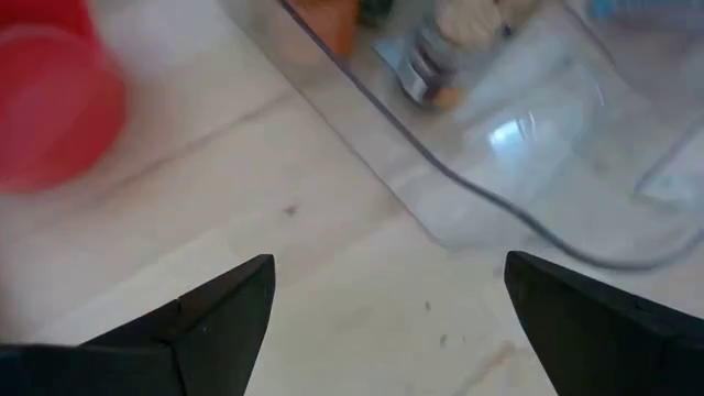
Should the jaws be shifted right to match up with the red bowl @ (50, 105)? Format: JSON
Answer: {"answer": false}
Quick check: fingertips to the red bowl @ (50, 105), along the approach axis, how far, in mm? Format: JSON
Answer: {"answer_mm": 100}
